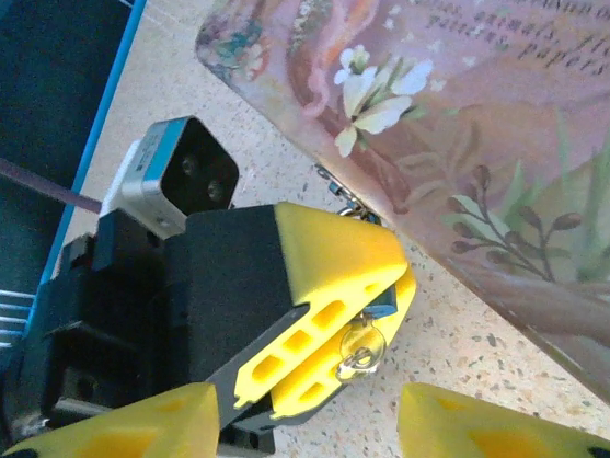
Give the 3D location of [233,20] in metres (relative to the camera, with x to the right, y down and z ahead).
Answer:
(-0.031, -0.089, 0.186)

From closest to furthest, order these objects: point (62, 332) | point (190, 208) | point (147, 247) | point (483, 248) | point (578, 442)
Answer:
point (578, 442) < point (483, 248) < point (62, 332) < point (147, 247) < point (190, 208)

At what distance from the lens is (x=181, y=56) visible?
432 mm

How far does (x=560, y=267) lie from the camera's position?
8.0cm

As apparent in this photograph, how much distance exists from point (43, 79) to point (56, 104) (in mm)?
33

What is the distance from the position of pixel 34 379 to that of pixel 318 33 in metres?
0.13

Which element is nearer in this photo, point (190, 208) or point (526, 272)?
point (526, 272)

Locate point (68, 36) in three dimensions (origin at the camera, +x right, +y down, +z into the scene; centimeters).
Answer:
(-31.3, -25.4, 56.9)

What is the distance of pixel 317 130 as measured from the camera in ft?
0.44

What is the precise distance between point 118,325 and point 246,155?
0.20m

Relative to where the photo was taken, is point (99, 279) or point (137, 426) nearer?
point (137, 426)

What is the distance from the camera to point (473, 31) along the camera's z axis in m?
0.10

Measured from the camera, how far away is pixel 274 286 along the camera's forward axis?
11.2 cm

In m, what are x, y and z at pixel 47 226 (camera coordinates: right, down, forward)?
(-0.362, -0.004, 0.596)

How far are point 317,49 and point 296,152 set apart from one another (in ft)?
0.42

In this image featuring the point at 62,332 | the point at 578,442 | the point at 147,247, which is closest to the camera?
the point at 578,442

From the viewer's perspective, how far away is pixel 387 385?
188 millimetres

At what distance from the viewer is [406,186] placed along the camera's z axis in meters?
0.11

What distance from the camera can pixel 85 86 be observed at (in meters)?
0.59

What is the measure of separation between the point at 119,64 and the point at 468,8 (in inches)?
23.56

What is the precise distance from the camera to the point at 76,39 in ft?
1.89

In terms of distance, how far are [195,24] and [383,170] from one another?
38.8cm

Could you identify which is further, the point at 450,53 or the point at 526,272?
the point at 450,53
